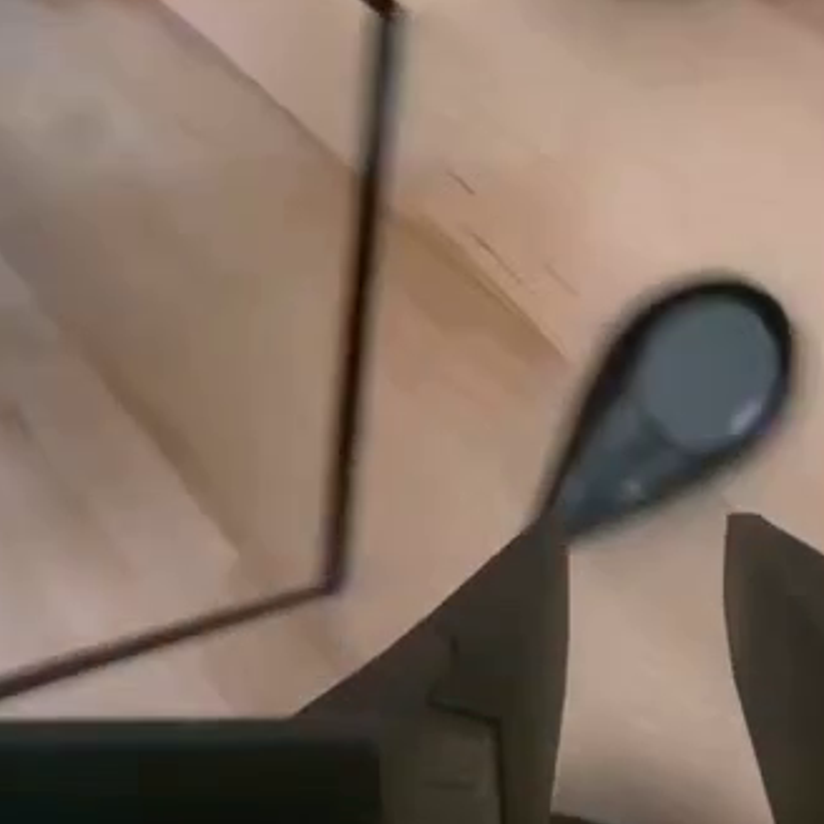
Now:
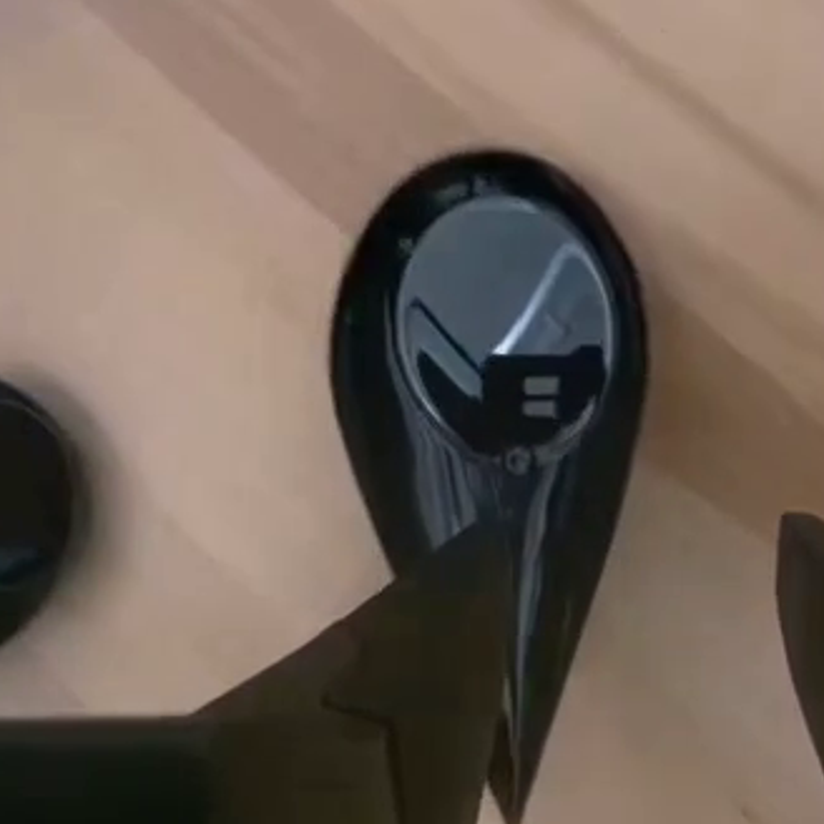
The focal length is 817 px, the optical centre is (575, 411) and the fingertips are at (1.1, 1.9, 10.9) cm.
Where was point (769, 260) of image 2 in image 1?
out of view
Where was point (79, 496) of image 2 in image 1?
[793, 367]
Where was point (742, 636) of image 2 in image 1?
out of view
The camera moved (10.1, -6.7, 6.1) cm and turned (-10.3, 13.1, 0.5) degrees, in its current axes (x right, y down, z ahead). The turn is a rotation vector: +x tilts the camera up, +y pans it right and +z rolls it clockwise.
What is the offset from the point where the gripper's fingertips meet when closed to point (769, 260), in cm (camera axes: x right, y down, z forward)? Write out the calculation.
In image 1: out of view, so can't triangulate
Depth by eye ≈ 12.6 cm
Right of the camera = (x - centre x) · depth / focal length = (769 - 575) · 12.6 / 817 = 3.0 cm
Down from the camera = (y - centre y) · depth / focal length = (260 - 411) · 12.6 / 817 = -2.3 cm
Offset = (right, down, depth) - fingertips = (3.0, -2.3, 12.6) - (1.1, 1.9, 10.9) = (1.9, -4.2, 1.7) cm
Is that point where the fingertips would close? no
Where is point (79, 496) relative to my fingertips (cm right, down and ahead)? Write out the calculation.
In image 1: (793, 367)
Lens distortion: small
Corrected for the turn = (793, 367) rotated by (10.3, -13.1, -0.5) degrees = (603, 219)
Disparity in x = 603 - 79 = 524 px
Pixels from centre = 603 - 575 = 28 px
Depth = (focal length · move right - pixels from centre · move ahead) / disparity = (817 · 10.1 - 28 · 6.1) / 524 = (8251.7 - 170.8) / 524 = 8080.9 / 524 = 15.4 cm
Right of the camera = (x - centre x) · depth / focal length = (79 - 575) · 15.4 / 817 = -9.3 cm
Down from the camera = (y - centre y) · depth / focal length = (496 - 411) · 15.4 / 817 = 1.6 cm
Offset = (right, down, depth) - fingertips = (-9.3, 1.6, 15.4) - (1.1, 1.9, 10.9) = (-10.4, -0.3, 4.5) cm
Is that point where the fingertips would close? no
